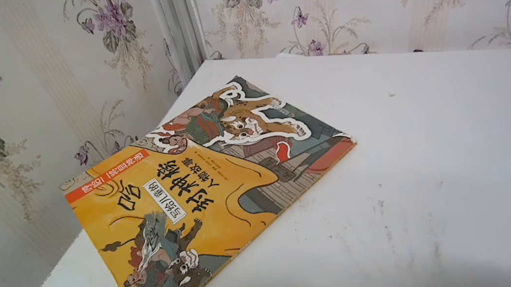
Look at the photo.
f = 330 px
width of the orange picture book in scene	22.8 centimeters.
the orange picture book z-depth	29.5 centimeters.
